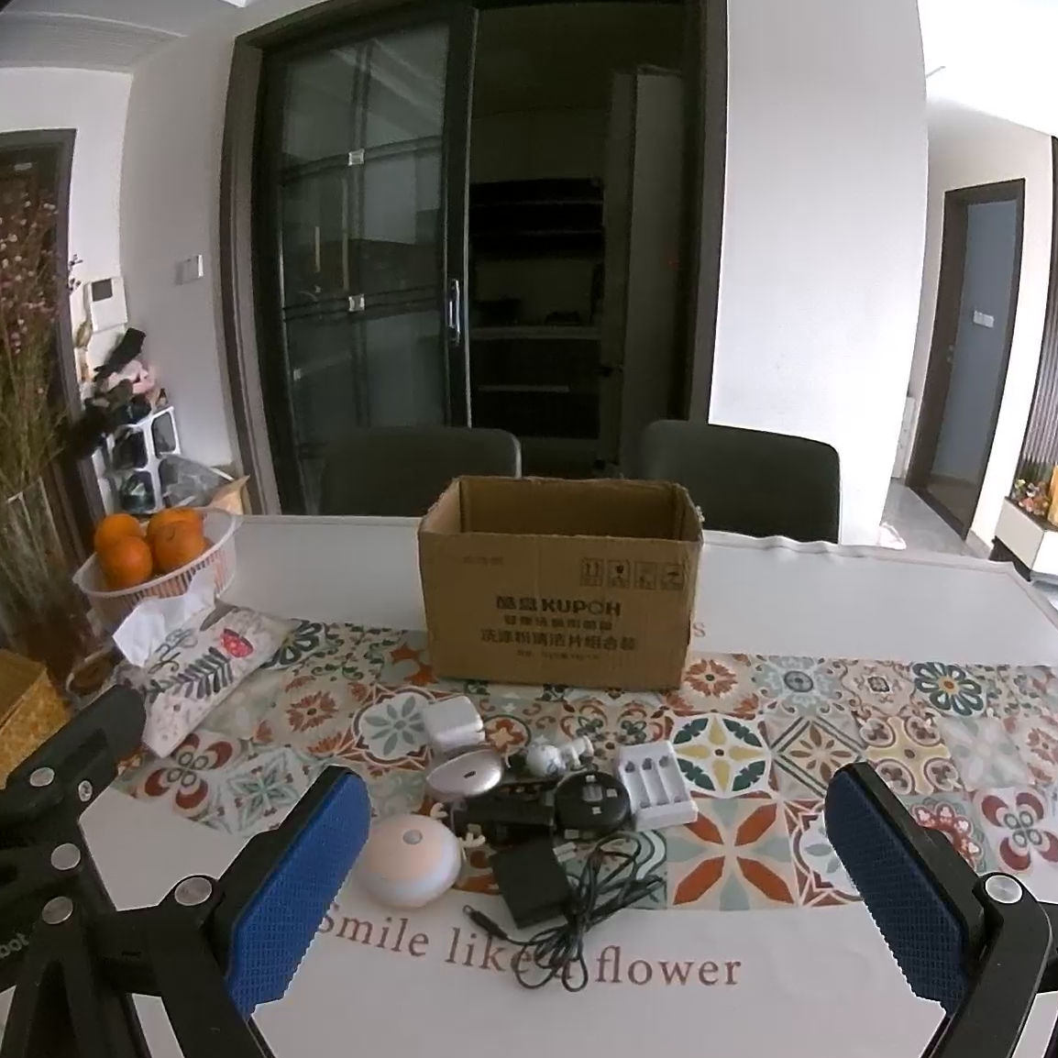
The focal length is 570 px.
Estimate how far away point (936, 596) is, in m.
0.695
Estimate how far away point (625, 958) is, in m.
0.304
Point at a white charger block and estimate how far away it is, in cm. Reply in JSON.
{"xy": [650, 770], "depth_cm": 43.2}
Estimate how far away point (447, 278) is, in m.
1.436
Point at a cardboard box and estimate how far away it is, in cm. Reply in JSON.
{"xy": [548, 579], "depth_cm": 44.7}
